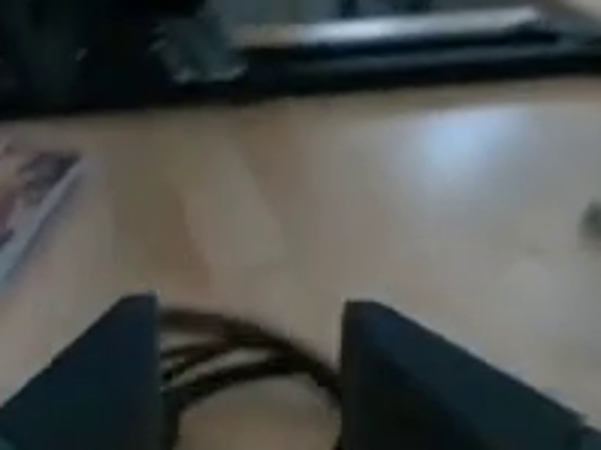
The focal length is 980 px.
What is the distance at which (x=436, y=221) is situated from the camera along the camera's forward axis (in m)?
0.546

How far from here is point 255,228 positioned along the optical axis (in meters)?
0.534

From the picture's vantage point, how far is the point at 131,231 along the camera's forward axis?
527 mm

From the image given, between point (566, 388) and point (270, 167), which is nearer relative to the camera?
point (566, 388)

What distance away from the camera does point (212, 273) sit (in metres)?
0.490

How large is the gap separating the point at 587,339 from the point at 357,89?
0.318m

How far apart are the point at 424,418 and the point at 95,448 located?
0.027 meters

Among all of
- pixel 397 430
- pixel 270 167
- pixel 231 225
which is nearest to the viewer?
pixel 397 430

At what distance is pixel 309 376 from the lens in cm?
40.4

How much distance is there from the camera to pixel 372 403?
94 millimetres

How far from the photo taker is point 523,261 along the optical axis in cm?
50.9

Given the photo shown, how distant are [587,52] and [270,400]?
463 mm

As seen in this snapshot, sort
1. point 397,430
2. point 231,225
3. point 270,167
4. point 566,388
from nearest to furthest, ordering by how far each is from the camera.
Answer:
point 397,430, point 566,388, point 231,225, point 270,167

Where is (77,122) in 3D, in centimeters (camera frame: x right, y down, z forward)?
(-15.5, -7.1, 66.2)

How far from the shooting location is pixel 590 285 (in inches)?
19.29

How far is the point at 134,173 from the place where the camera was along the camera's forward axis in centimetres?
58.9

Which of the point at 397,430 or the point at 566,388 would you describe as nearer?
the point at 397,430

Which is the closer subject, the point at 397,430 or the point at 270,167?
the point at 397,430

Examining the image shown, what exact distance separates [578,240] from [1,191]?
0.309 metres

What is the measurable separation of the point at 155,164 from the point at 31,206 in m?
0.100

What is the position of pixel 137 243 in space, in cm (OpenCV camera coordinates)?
(-8.8, 0.9, 51.7)

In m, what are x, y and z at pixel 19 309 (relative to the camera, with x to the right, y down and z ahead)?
(-0.134, 0.040, 0.456)

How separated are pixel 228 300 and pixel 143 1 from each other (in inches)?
6.67
